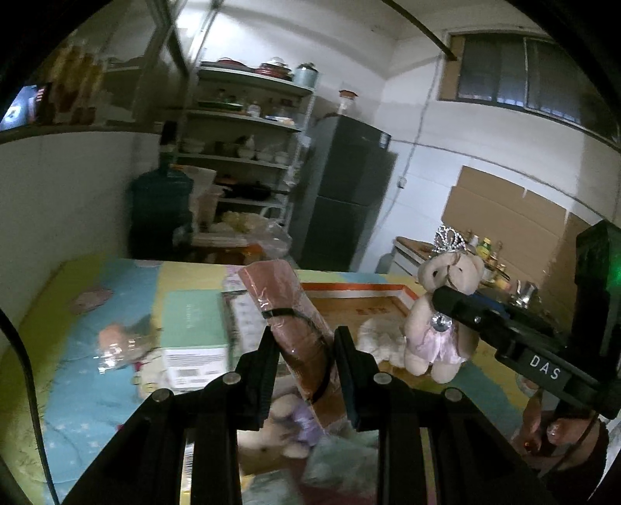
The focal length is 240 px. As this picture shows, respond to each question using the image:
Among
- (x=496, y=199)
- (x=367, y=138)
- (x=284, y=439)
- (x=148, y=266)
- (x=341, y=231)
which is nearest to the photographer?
(x=284, y=439)

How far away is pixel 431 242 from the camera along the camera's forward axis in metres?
1.706

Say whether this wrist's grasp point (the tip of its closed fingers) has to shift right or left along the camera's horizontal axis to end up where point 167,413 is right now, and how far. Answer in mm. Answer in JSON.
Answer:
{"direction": "left", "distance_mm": 44}

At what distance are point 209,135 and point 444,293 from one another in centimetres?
213.1

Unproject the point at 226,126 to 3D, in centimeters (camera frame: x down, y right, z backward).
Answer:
(-123.2, -70.3, -168.1)

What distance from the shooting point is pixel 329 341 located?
11.7 centimetres

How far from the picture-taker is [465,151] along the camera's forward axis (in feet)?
4.416

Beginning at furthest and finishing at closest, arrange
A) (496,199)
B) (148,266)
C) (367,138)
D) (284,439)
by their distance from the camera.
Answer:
1. (367,138)
2. (496,199)
3. (148,266)
4. (284,439)

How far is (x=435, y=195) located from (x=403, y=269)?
835 millimetres

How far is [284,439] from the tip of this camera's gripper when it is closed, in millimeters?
112

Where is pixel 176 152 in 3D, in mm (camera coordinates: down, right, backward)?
(-893, -994, -1435)

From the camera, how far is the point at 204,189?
115.8 cm

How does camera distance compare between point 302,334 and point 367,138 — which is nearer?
point 302,334

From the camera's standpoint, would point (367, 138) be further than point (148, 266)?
Yes

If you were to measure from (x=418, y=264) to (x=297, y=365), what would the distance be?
1241 millimetres

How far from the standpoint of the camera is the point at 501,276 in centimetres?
107.8

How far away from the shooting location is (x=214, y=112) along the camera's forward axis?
4.611 ft

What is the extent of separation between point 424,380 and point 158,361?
349 millimetres

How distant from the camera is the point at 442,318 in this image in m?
0.160

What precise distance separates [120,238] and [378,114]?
8.744 feet

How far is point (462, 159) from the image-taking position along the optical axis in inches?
54.25

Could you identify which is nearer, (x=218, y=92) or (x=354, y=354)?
(x=354, y=354)

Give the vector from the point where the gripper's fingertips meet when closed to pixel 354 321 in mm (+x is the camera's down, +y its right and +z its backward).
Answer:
(50, 75, -253)

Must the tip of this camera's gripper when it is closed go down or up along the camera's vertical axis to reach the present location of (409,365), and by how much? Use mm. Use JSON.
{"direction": "down", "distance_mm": 41}

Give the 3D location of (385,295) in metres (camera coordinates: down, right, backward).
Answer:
(0.053, 0.162, -0.485)

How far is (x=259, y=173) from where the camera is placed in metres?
2.011

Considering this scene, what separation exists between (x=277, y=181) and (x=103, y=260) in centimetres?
195.2
